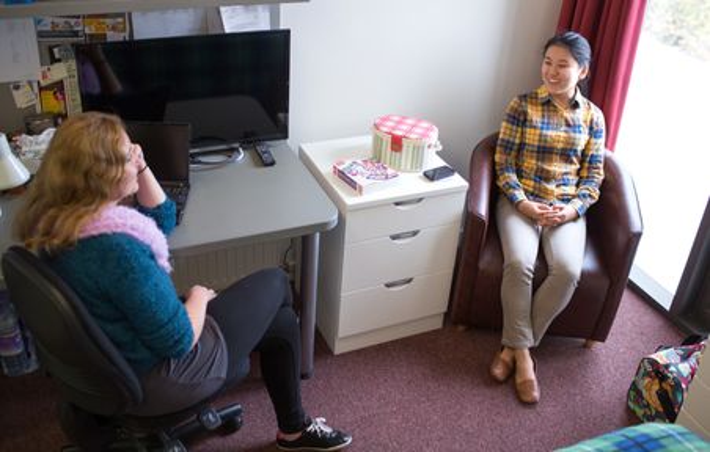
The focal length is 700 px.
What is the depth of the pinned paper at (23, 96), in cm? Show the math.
Edge pixels: (21, 82), (27, 107)
True span ~ 8.2 cm
Span in pixels = sqrt((27 - 21)**2 + (107 - 82)**2) = 26 px
Distance from the camera = focal length * true span / span in pixels = 700 * 8.2 / 26 = 220.8 cm
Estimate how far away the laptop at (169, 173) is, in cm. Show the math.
Edge pixels: (126, 122), (181, 220)
True span ~ 33.7 cm
Span in pixels = sqrt((181 - 126)**2 + (220 - 122)**2) = 112 px
Distance from the camera = focal length * true span / span in pixels = 700 * 33.7 / 112 = 210.6 cm
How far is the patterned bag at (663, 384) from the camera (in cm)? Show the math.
Edge pixels: (691, 335), (655, 422)
True span ~ 30.7 cm
Span in pixels = sqrt((691 - 655)**2 + (422 - 335)**2) = 94 px
Distance from the camera = focal length * true span / span in pixels = 700 * 30.7 / 94 = 228.6 cm
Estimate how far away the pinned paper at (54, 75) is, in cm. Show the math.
Edge pixels: (38, 80), (67, 72)
True span ~ 9.4 cm
Span in pixels = sqrt((67 - 38)**2 + (80 - 72)**2) = 30 px
Distance from the camera = focal length * true span / span in pixels = 700 * 9.4 / 30 = 219.3 cm
